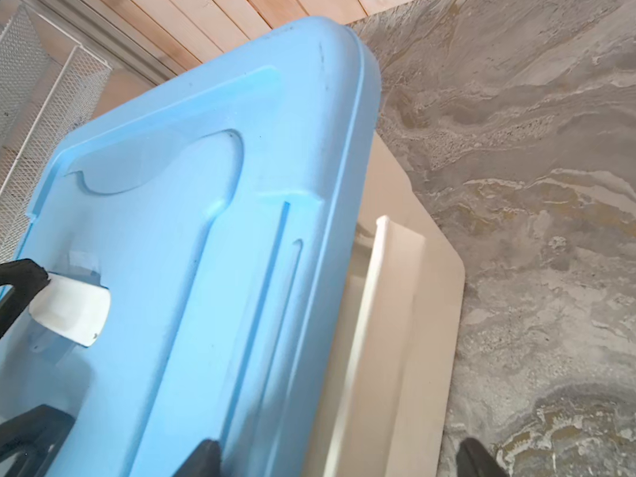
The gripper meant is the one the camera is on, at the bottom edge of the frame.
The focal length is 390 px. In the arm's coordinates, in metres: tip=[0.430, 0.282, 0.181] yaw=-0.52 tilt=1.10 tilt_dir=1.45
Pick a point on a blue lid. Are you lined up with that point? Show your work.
Blue lid: at (196, 204)
Where the gripper would land if lowered straight down: (332, 460)
Offset right in the image ≈ -0.052 m
Offset up in the image ≈ 0.082 m
Image right, in the arm's axes = (cos(yaw), sin(yaw)) = (cos(-0.52), sin(-0.52)) = (0.868, -0.497)
Image up, in the arm's axes = (-sin(yaw), cos(yaw)) = (0.497, 0.868)
Move = offset right × image right + offset up × image up = -0.052 × (0.868, -0.497) + 0.082 × (0.497, 0.868) = (-0.004, 0.097) m
New position = tip + move = (0.430, 0.282) + (-0.004, 0.097) = (0.426, 0.379) m
Length of the move = √((-0.004)² + 0.097²) = 0.097 m
Lined up (within 0.02 m)? 0.097 ≥ 0.02, so no
